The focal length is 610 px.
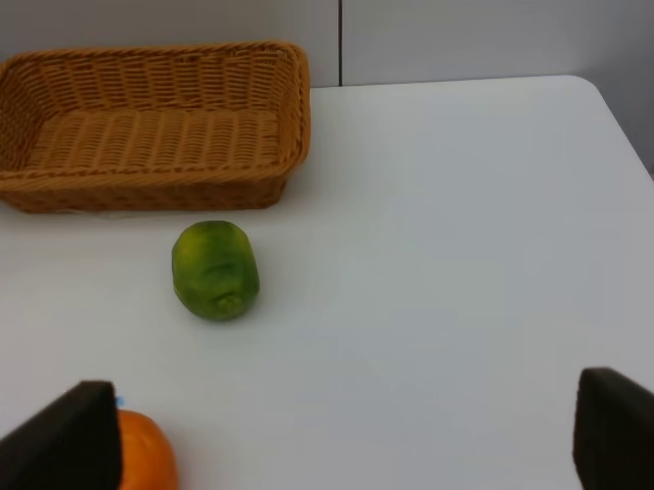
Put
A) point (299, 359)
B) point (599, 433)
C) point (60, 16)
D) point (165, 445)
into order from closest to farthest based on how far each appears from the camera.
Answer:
1. point (599, 433)
2. point (165, 445)
3. point (299, 359)
4. point (60, 16)

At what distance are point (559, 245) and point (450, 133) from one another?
168 mm

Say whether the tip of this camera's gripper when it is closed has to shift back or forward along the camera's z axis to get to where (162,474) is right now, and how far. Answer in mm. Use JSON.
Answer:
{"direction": "forward", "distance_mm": 219}

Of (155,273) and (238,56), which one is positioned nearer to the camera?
(155,273)

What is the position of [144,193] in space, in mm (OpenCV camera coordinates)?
(-150, -46, 511)

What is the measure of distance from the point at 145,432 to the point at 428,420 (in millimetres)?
173

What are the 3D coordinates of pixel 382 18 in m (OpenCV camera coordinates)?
(0.056, -0.227, 0.610)

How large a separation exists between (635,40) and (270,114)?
1.249ft

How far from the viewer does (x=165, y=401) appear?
0.41 metres

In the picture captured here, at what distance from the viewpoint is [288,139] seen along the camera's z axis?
537mm

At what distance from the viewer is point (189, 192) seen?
510 millimetres

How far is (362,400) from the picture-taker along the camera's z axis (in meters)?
0.41

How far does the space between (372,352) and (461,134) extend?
27.1 centimetres

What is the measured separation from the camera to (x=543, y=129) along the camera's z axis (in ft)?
1.97

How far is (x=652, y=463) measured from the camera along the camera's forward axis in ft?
0.31

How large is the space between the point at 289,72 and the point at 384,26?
0.11 meters

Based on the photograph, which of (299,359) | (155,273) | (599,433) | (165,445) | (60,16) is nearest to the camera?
(599,433)

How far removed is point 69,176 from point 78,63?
18.1 centimetres

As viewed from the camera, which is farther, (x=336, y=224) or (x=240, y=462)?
(x=336, y=224)

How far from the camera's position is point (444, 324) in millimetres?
445

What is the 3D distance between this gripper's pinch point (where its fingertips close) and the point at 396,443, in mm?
283

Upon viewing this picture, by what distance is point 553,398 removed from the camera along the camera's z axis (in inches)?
15.80

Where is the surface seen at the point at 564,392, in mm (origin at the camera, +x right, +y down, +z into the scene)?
(155, 93, 404)

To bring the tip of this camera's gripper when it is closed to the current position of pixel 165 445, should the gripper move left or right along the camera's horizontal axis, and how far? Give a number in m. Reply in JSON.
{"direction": "left", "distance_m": 0.096}

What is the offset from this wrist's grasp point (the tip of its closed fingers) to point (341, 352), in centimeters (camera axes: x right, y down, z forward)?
(0.7, 4.2, 31.3)

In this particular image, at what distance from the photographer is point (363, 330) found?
445 millimetres

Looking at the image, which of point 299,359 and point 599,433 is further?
point 299,359
